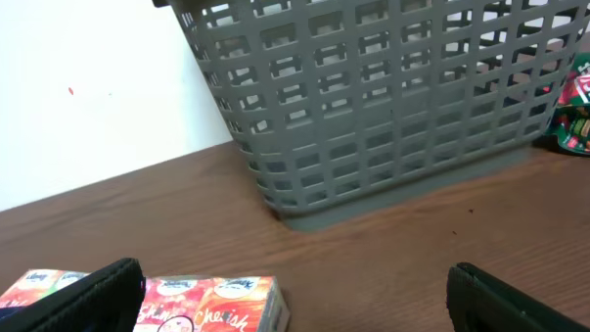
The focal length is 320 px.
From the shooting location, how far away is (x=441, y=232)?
32.1 cm

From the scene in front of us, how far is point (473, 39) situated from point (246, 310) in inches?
11.39

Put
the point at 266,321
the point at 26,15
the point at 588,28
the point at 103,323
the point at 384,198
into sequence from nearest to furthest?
the point at 103,323
the point at 266,321
the point at 384,198
the point at 26,15
the point at 588,28

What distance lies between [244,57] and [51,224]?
466 mm

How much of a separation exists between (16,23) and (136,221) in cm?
36.3

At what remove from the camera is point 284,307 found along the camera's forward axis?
26.4 centimetres

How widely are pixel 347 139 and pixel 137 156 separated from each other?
0.472m

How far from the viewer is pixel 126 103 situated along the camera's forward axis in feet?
1.868

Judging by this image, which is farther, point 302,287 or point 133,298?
point 302,287

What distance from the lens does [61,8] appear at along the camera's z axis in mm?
491

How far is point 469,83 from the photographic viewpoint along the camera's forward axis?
11.55 inches

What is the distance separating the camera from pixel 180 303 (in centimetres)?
23.9

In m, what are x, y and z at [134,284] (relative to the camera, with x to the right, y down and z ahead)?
(-0.047, 0.034, 0.092)

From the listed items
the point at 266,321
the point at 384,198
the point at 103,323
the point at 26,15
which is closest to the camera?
the point at 103,323

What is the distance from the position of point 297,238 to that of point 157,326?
170 mm

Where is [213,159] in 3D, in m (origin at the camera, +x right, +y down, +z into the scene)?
(-0.147, -0.012, 0.576)

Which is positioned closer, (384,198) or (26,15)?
(384,198)

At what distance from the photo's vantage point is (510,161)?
37.9 cm

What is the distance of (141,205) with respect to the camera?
0.489 m

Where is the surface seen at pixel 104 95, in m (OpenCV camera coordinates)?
(-0.336, -0.124, 0.555)

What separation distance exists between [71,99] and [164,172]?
20.1 centimetres

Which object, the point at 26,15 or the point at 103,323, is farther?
the point at 26,15

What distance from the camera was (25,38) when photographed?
1.626 feet
